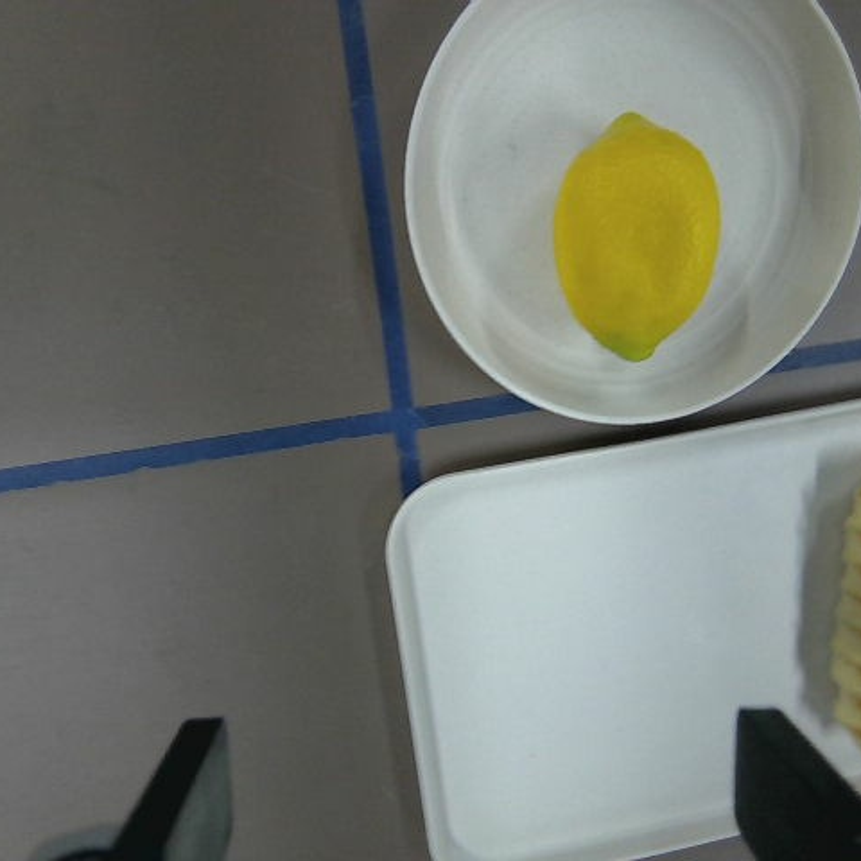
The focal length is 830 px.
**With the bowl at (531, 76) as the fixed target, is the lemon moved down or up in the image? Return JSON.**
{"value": "up"}

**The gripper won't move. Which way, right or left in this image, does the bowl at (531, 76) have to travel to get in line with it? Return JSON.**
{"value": "left"}

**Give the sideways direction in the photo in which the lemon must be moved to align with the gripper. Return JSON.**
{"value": "left"}

